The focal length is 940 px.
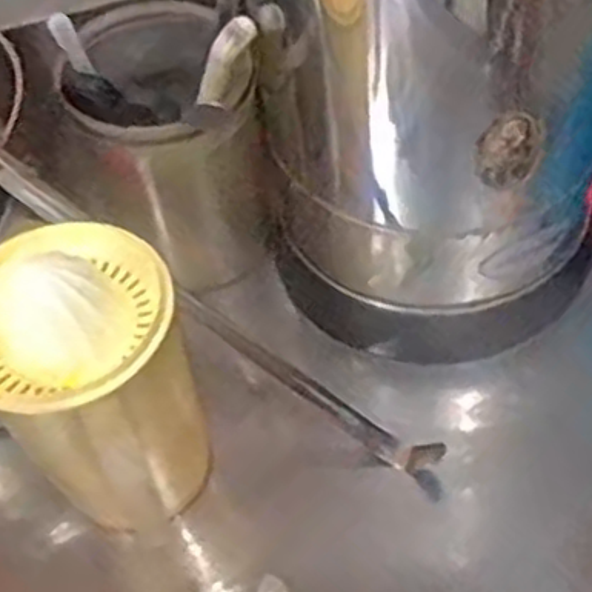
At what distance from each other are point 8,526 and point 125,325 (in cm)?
33.9

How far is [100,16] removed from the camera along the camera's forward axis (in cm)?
65.0

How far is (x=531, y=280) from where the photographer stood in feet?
1.990

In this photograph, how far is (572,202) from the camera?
1.983 feet

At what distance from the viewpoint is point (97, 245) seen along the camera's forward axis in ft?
1.685

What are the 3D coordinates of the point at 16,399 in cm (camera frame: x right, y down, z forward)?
(-13.1, 4.9, 45.2)

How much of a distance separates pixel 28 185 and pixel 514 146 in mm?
261

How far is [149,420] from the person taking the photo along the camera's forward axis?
0.549 m

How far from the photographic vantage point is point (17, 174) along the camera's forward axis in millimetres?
520

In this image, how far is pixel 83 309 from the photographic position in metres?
0.466

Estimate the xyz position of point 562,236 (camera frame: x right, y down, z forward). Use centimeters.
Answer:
(17.3, -3.9, 60.2)

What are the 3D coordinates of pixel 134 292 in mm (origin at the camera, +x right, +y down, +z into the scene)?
(-84, -1, 501)

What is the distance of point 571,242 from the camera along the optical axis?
611mm

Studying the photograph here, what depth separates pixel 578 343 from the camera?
65.2cm

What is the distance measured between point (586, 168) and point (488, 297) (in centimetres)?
10.5
